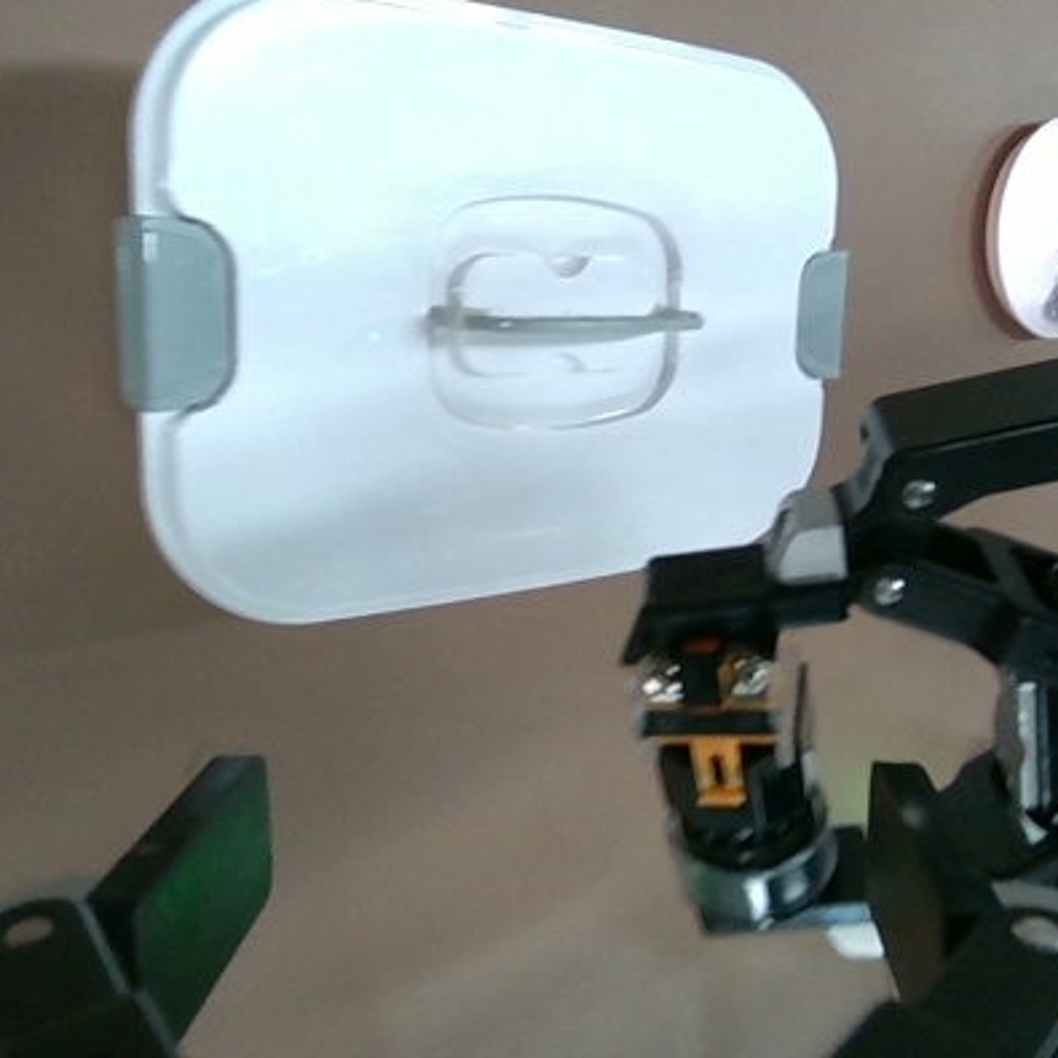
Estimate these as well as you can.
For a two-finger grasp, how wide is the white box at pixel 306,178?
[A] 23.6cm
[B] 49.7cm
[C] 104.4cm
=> A
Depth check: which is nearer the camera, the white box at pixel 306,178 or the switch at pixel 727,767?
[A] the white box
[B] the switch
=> B
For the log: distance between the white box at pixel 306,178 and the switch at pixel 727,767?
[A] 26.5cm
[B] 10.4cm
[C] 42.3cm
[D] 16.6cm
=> A
